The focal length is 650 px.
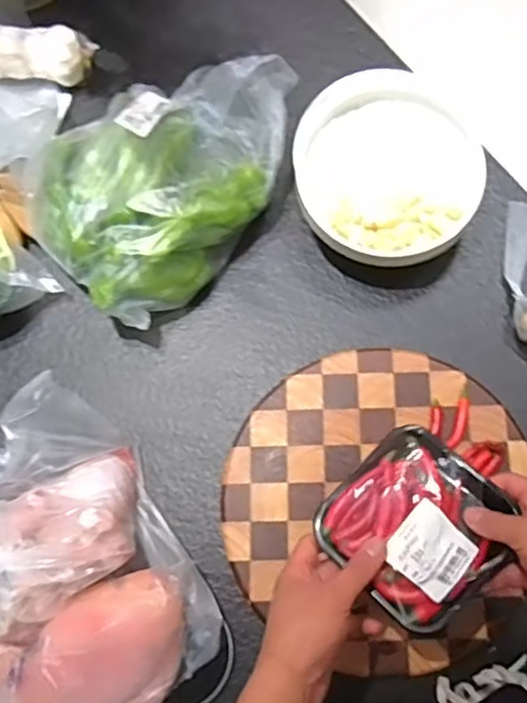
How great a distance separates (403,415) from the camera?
668mm

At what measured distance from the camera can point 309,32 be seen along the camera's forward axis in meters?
0.836

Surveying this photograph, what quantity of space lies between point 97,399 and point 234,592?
25.6 cm

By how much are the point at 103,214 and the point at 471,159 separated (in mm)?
391

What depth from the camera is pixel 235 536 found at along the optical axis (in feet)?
2.150

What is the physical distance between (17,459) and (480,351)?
1.612 ft

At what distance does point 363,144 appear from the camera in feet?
2.314

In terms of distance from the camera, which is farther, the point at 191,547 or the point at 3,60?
the point at 3,60

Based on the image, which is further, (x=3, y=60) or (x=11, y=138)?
(x=3, y=60)

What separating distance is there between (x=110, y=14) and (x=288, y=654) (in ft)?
2.637

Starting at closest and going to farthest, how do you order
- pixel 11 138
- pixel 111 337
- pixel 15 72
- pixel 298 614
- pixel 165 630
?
pixel 298 614 < pixel 165 630 < pixel 11 138 < pixel 111 337 < pixel 15 72

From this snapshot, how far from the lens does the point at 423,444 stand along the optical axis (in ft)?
1.814

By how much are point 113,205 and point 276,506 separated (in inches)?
13.92

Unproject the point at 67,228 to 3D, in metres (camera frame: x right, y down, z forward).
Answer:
(-0.204, -0.129, 0.709)

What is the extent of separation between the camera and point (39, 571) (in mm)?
584

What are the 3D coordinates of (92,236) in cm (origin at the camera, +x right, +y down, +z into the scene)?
(-17.6, -11.9, 69.8)

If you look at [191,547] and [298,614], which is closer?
[298,614]

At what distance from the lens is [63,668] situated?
1.896 ft

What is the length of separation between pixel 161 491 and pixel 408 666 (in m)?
0.302

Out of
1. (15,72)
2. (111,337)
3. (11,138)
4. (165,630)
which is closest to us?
(165,630)

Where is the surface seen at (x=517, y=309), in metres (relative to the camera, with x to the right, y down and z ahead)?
(0.277, -0.045, 0.696)

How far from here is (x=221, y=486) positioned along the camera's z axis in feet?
2.255

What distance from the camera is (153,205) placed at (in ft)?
2.247
